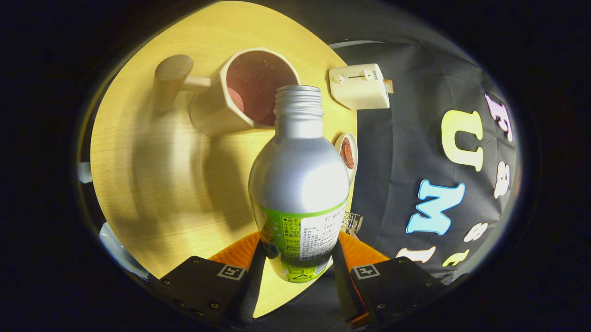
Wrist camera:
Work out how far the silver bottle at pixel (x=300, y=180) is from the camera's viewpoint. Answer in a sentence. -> The silver bottle at pixel (x=300, y=180) has a depth from the camera of 2.9in.
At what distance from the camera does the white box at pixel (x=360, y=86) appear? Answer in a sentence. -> The white box at pixel (x=360, y=86) has a depth from the camera of 13.5in.
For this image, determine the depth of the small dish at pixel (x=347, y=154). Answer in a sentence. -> The small dish at pixel (x=347, y=154) lies at roughly 19.0in from the camera.
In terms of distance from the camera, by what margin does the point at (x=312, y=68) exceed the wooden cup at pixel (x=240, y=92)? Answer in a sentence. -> Relative to the wooden cup at pixel (x=240, y=92), the point at (x=312, y=68) is further back by 5.9in.
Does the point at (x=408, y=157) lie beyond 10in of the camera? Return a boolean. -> True
